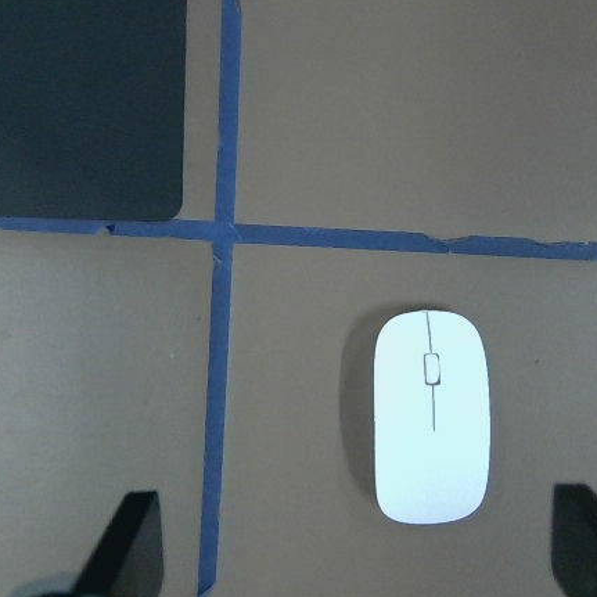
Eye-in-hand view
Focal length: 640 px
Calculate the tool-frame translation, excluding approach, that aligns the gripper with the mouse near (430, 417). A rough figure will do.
Move the gripper 5 cm to the right and 3 cm down.
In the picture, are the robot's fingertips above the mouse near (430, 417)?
No.
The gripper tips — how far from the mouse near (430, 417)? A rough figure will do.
Around 17 cm to the mouse near (430, 417).
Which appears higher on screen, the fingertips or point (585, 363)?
Point (585, 363) is higher in the photo.
